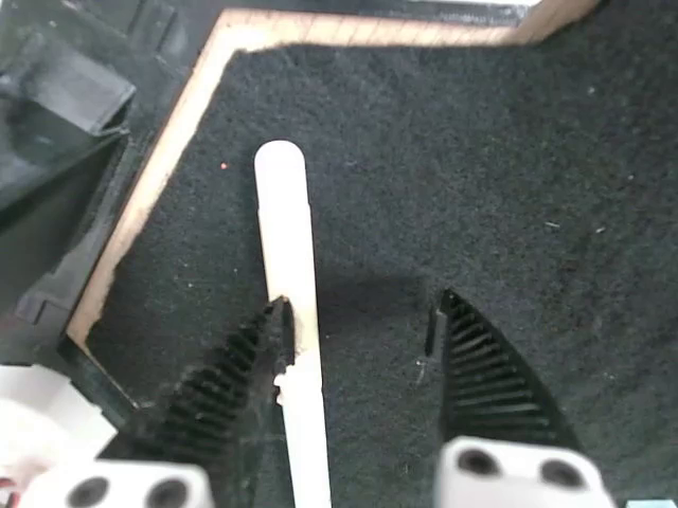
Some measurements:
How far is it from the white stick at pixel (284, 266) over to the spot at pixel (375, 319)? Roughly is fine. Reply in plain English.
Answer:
The straight-line distance between the white stick at pixel (284, 266) and the spot at pixel (375, 319) is 3 cm.
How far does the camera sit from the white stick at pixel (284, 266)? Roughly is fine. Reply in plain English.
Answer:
The camera sees the white stick at pixel (284, 266) at a depth of 13 cm.
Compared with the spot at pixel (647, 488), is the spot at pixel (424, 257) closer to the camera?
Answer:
yes
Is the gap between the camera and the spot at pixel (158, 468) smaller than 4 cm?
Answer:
no
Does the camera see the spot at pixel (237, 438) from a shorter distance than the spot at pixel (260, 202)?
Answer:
yes
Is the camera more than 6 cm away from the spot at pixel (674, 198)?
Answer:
yes
